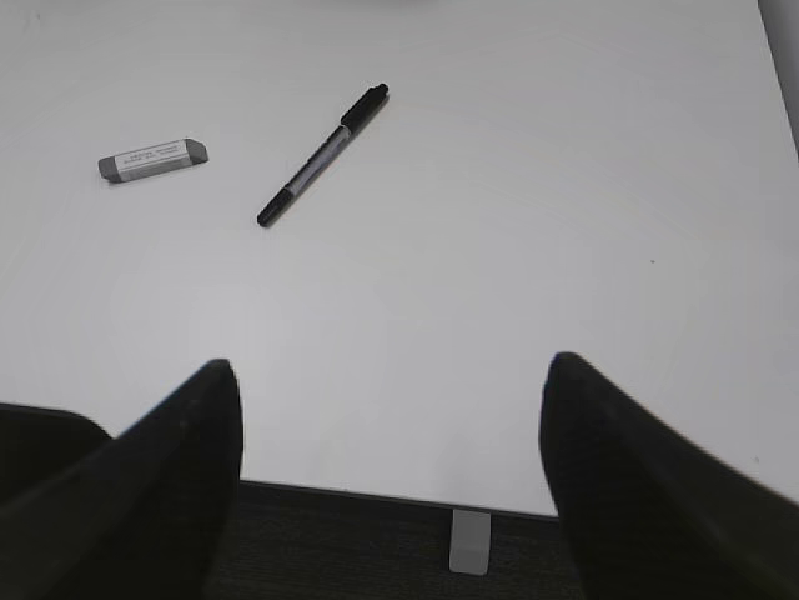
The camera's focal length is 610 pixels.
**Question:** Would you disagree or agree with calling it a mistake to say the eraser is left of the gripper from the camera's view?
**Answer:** disagree

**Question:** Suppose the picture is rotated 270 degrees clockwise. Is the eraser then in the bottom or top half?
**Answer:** bottom

